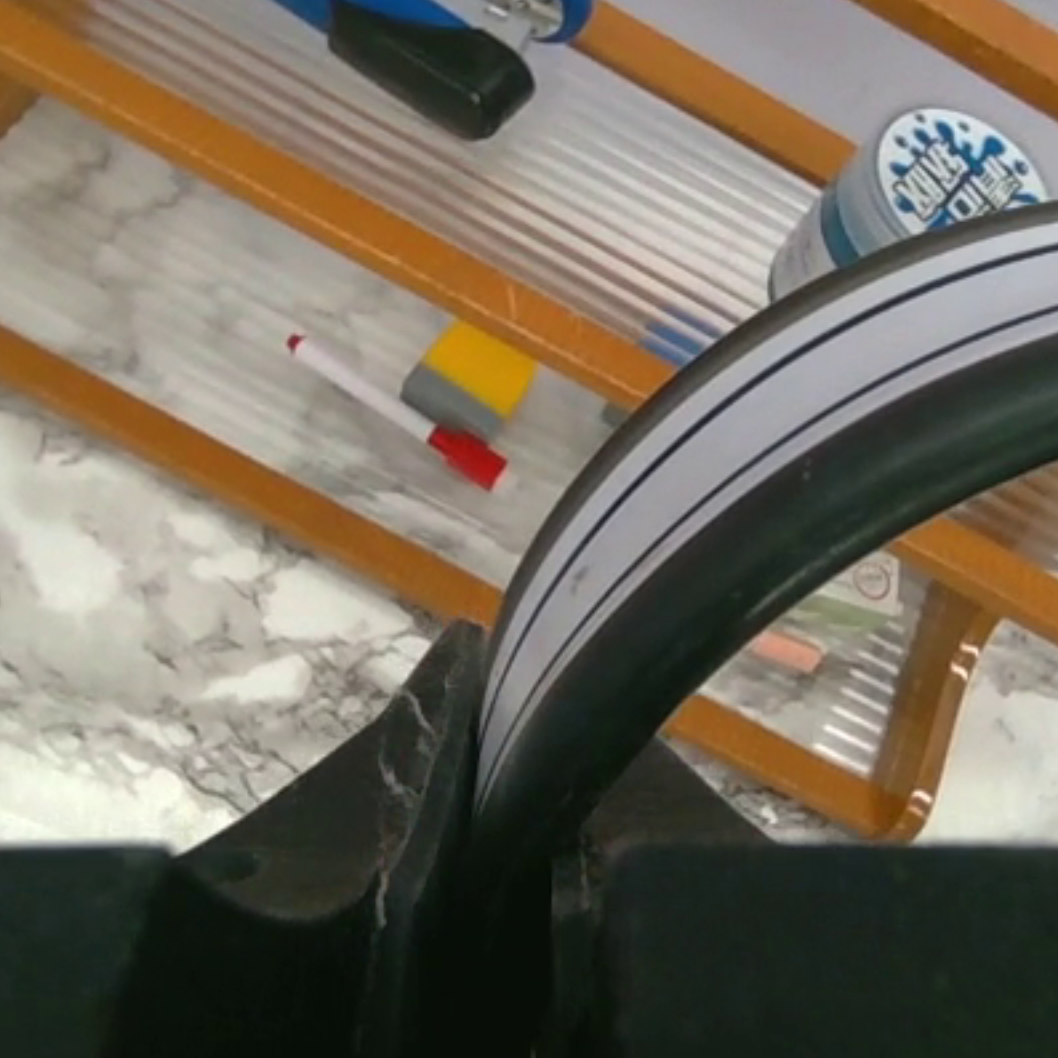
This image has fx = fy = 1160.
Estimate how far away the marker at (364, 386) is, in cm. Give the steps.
Physical span: about 10.5 cm
Edges: (289, 336), (500, 476)
Span in the image = sqrt((500 - 289)^2 + (476 - 336)^2) = 253 px
Distance from the camera = focal length * physical span / span in the image = 1160 * 10.5 / 253 = 48.1 cm
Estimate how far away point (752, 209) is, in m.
0.41
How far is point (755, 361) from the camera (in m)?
0.10
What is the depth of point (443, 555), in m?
0.49
